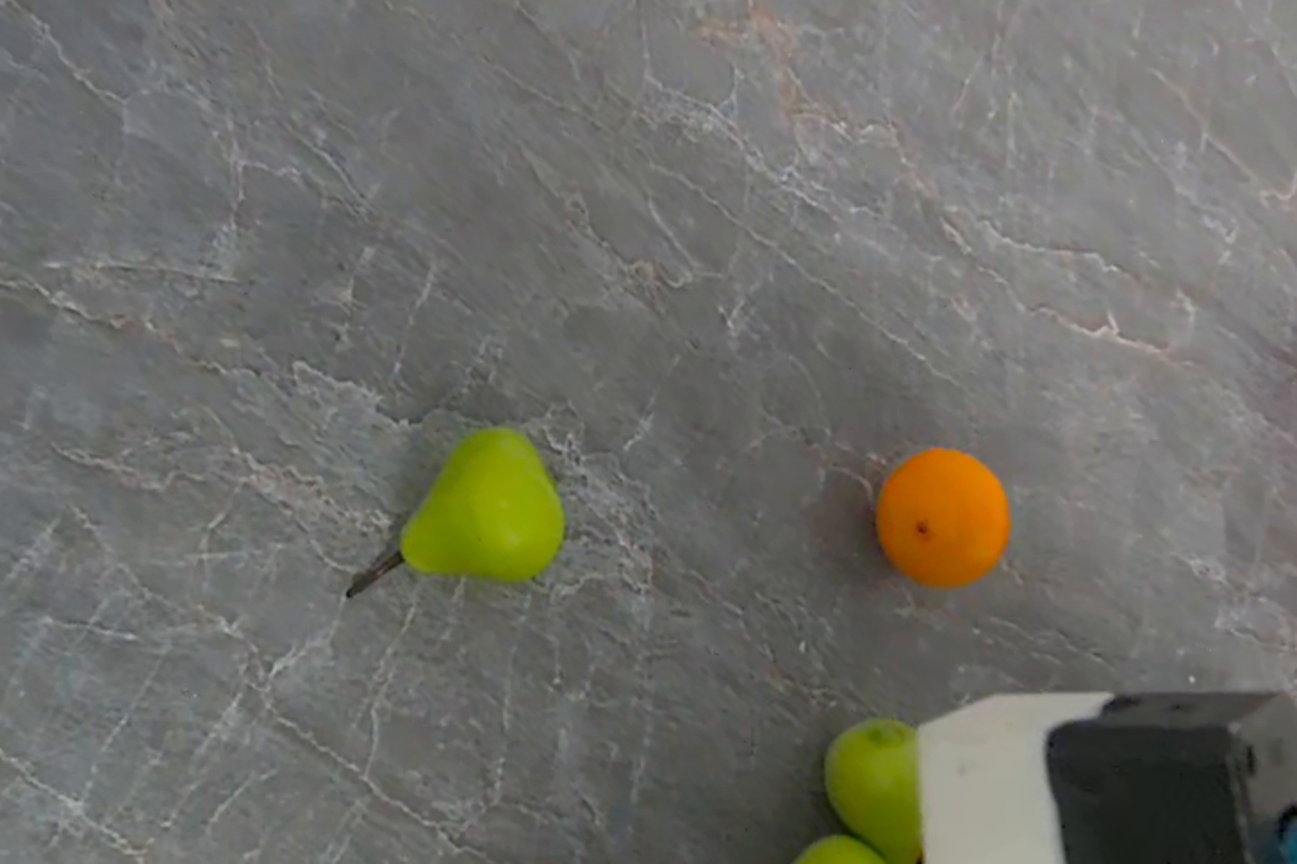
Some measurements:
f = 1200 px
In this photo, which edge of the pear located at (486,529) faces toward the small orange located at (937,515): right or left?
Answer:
right
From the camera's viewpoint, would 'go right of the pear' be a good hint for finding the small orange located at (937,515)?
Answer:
yes
